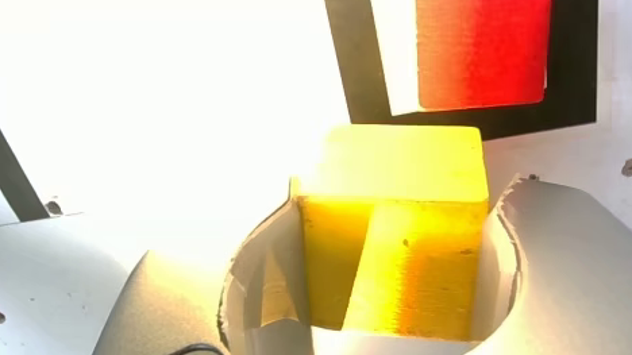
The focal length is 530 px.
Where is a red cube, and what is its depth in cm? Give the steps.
Position in the image: (485, 37)
Endpoints: (416, 37), (548, 33)
Span in the image = sqrt((548 - 416)**2 + (37 - 33)**2) = 132 px
Real span ~ 4.0 cm
Distance = focal length * real span / span in the image = 530 * 4.0 / 132 = 16.1 cm
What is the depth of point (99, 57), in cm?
23.0
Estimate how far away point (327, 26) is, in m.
0.21
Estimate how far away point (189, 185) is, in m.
0.26
